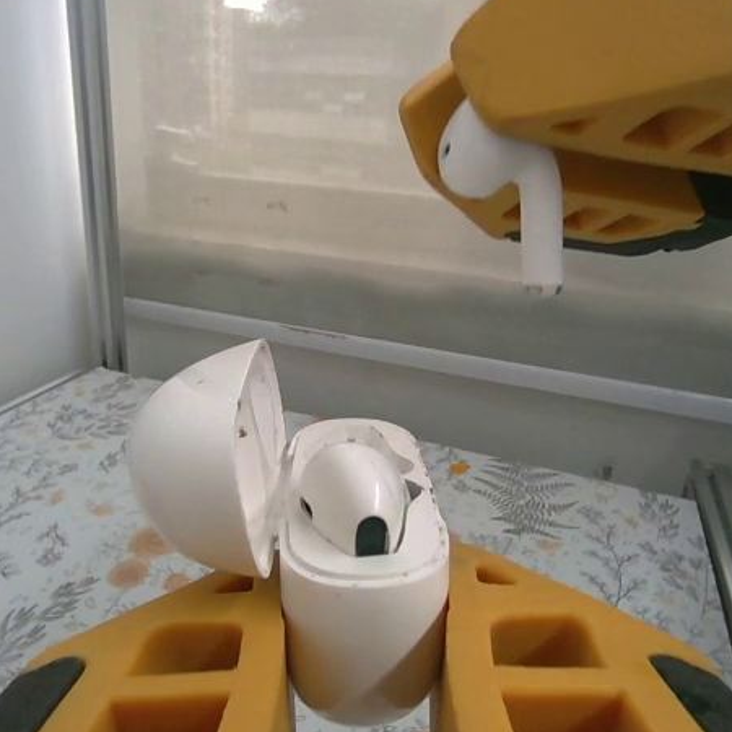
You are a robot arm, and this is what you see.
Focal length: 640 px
1. If a vertical line is drawn on the image halfway between the lid and the white earbud @ 352,488, is the white earbud @ 352,488 to its right or left?
Right
2. So that the arms' paths don't cross, which object should the left-hand arm in the image handle, the lid or the white earbud @ 352,488?
The lid
